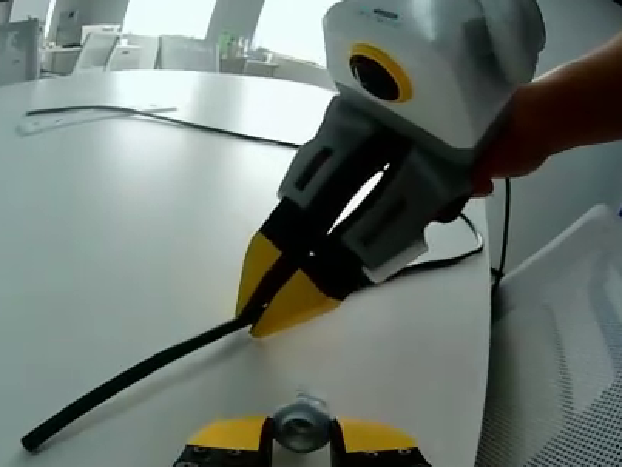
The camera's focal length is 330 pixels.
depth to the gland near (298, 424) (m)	0.108
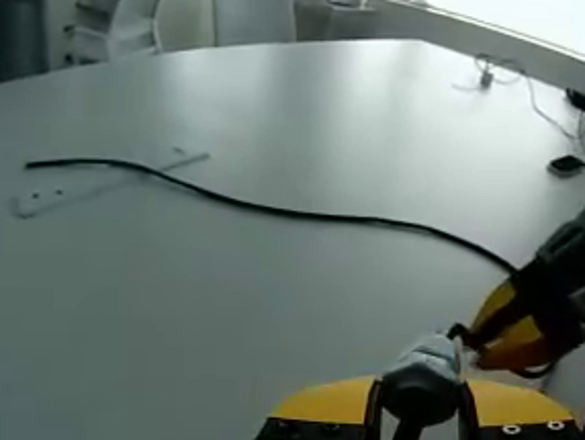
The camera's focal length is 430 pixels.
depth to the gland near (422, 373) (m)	0.105
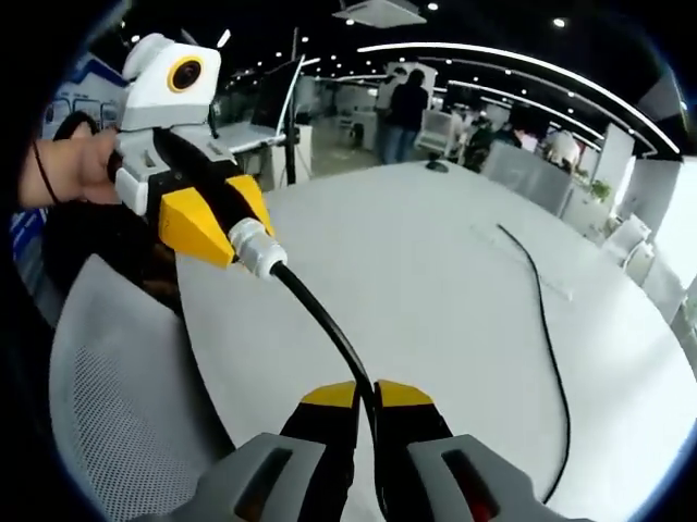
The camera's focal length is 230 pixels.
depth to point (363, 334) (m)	0.280
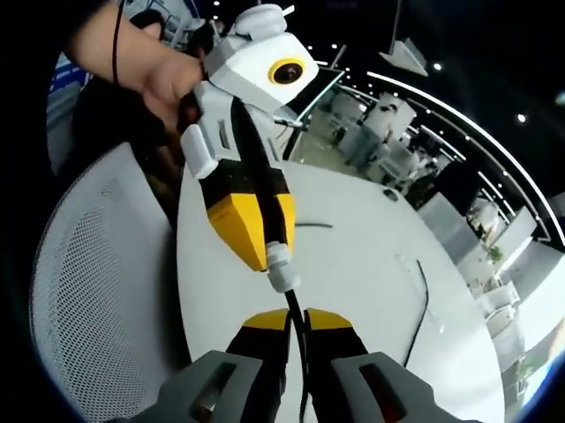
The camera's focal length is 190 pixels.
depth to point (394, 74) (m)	2.994
